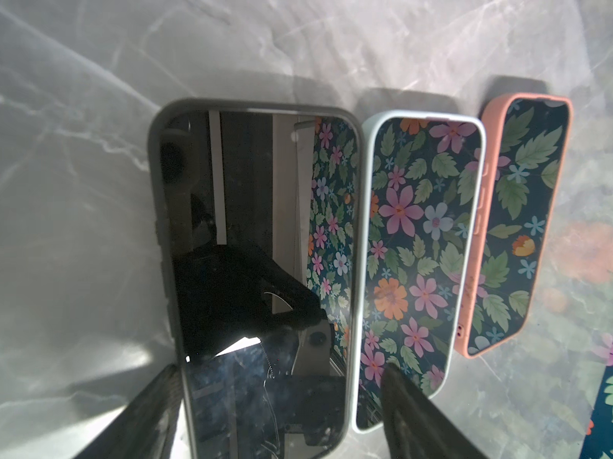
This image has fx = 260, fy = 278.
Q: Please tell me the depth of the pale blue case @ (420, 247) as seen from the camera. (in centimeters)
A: 13.5 centimeters
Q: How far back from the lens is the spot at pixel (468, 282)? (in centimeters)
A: 16.4 centimeters
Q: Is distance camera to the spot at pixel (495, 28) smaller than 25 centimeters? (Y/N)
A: Y
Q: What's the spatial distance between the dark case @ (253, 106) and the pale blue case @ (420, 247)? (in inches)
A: 4.0 inches
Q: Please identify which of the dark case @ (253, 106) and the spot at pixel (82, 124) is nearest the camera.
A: the spot at pixel (82, 124)
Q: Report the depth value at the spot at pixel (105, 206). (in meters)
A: 0.073 meters
